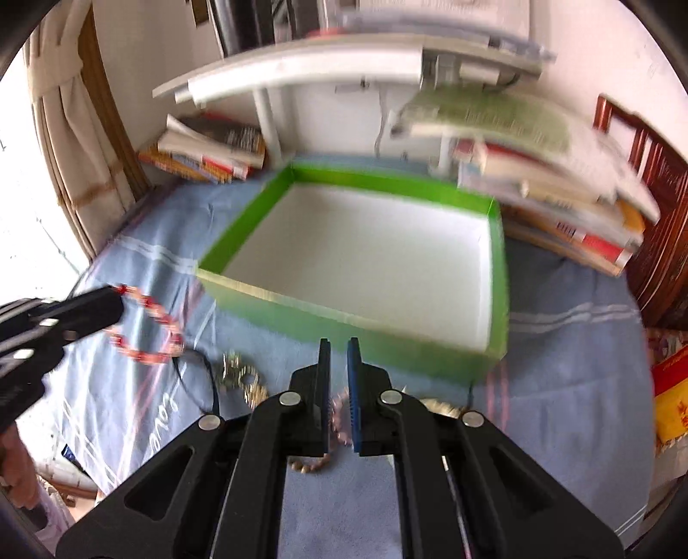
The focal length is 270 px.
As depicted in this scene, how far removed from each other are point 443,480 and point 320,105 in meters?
0.57

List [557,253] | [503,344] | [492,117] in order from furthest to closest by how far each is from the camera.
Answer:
[557,253]
[492,117]
[503,344]

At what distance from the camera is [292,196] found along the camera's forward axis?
1.160ft

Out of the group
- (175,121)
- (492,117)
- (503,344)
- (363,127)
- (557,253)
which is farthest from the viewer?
(363,127)

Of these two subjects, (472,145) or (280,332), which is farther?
(472,145)

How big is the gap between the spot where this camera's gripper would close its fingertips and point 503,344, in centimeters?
11.5

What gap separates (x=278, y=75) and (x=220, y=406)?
12.35 inches

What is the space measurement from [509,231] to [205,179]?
0.55 metres

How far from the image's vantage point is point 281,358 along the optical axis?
242 millimetres

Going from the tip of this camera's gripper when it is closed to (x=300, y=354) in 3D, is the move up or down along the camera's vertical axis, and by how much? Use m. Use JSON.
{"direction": "down", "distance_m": 0.035}

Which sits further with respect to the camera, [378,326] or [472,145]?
[472,145]

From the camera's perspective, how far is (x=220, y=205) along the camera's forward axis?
417 mm

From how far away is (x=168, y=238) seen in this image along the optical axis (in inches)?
14.90

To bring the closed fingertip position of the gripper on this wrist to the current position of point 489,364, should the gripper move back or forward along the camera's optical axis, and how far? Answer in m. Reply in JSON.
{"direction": "forward", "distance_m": 0.031}

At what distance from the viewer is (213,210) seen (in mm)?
412

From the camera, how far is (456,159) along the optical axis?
0.948ft

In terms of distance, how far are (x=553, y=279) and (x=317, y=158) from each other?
48.3cm

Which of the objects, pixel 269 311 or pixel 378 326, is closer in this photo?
pixel 378 326

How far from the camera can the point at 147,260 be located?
354mm

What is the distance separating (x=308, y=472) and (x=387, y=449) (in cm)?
15.7

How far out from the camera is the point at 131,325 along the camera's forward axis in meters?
0.28

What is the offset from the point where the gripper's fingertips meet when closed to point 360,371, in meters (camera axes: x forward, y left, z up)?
(-0.034, -0.007, 0.002)

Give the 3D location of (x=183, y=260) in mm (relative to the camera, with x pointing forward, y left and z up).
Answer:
(344, 232, 28)

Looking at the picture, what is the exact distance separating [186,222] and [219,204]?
0.220 feet

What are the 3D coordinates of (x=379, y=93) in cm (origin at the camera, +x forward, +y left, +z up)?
(40.4, -7.4, 34.7)

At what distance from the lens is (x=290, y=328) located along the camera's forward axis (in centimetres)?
23.4

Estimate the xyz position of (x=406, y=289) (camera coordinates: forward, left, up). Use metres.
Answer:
(0.278, -0.072, -0.011)
